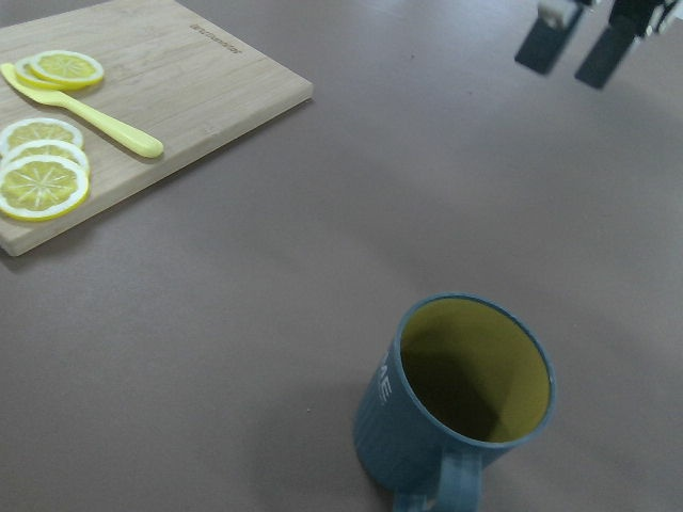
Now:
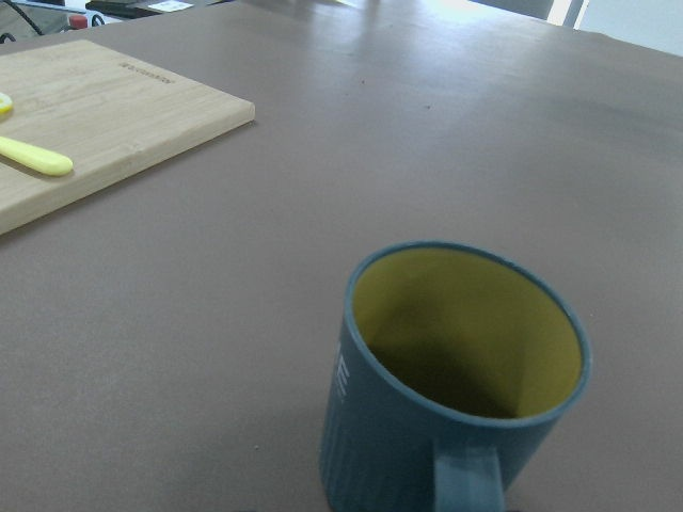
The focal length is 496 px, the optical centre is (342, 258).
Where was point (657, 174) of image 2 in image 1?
[670, 189]
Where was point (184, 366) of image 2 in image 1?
[256, 341]
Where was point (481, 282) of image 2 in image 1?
[491, 324]
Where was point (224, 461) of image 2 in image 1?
[286, 418]
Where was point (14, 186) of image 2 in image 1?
[116, 165]
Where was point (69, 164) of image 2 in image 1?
[160, 148]
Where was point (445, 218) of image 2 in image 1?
[470, 221]
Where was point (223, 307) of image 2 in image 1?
[284, 292]
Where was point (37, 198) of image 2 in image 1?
[136, 178]
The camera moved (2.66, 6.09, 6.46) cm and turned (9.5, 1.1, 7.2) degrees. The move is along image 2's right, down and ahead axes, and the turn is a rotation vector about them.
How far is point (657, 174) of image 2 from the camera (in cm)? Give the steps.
Same point in image 1: (670, 189)
Lens distortion: small
Corrected for the turn = (670, 189) rotated by (-9.5, -1.1, -7.2) degrees = (646, 233)
Shift in y = 233 - 174 = 59 px
Pixels from centre = 233 - 258 = -25 px
Depth = (focal length × move down - pixels from centre × move ahead) / shift = (496 × 6.09 - (-25) × 6.46) / 59 = (3020.64 - (-161.5)) / 59 = 3182.14 / 59 = 53.9 cm
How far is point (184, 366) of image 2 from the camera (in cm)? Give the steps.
Same point in image 1: (256, 341)
Lens distortion: small
Corrected for the turn = (256, 341) rotated by (-9.5, -1.1, -7.2) degrees = (259, 440)
Shift in x = 259 - 184 = 75 px
Pixels from centre = 259 - 342 = -83 px
Depth = (focal length × move right - pixels from centre × move ahead) / shift = (496 × 2.66 - (-83) × 6.46) / 75 = (1319.36 - (-536.18)) / 75 = 1855.54 / 75 = 24.7 cm
